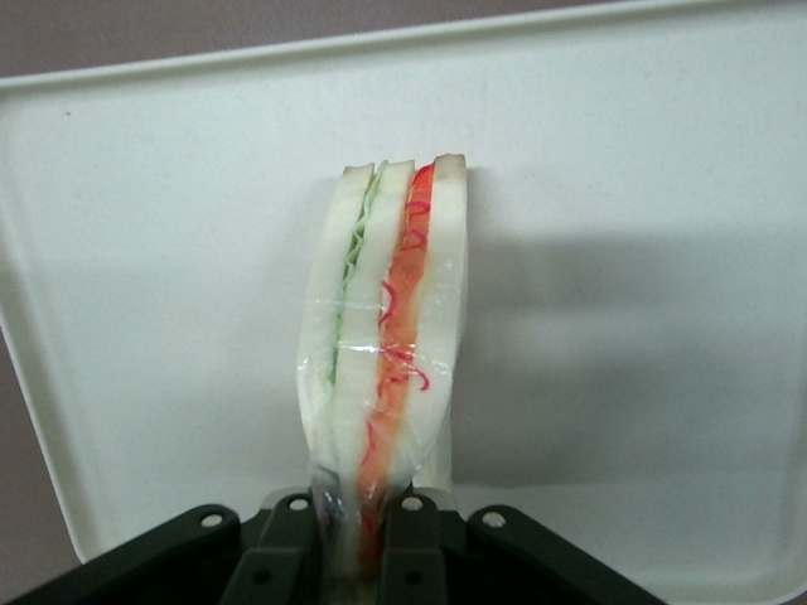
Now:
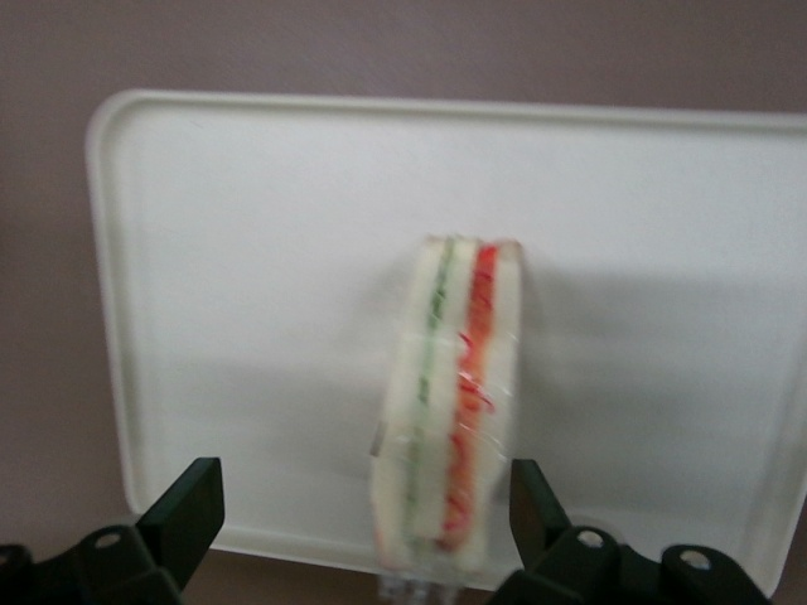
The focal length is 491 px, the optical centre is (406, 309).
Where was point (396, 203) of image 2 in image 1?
[315, 170]
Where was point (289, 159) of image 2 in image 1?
[181, 137]
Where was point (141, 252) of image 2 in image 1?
[36, 275]
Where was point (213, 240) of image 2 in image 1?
[114, 247]
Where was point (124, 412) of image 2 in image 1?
[55, 462]
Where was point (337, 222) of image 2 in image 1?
[250, 204]
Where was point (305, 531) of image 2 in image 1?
hidden
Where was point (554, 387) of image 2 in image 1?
[537, 362]
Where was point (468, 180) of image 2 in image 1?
[395, 129]
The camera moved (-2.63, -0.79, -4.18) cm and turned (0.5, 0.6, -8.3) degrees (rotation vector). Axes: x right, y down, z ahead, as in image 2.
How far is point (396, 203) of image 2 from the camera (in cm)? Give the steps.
Match in image 1: (315, 170)
Lens distortion: small
Corrected for the turn = (315, 170) rotated by (-0.5, -0.6, 8.3) degrees = (331, 162)
Disparity in x = 331 − 396 = -65 px
Pixels from centre = 331 − 406 = -75 px
Depth = (focal length × move right − pixels from centre × move ahead) / disparity = (491 × (-2.63) − (-75) × (-4.18)) / (-65) = (-1291.33 − 313.5) / (-65) = -1604.83 / (-65) = 24.7 cm
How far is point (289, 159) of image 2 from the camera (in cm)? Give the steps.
Match in image 1: (181, 137)
Lens distortion: small
Corrected for the turn = (181, 137) rotated by (-0.5, -0.6, 8.3) degrees = (202, 110)
Disparity in x = 202 − 289 = -87 px
Pixels from centre = 202 − 406 = -204 px
Depth = (focal length × move right − pixels from centre × move ahead) / disparity = (491 × (-2.63) − (-204) × (-4.18)) / (-87) = (-1291.33 − 852.72) / (-87) = -2144.05 / (-87) = 24.6 cm
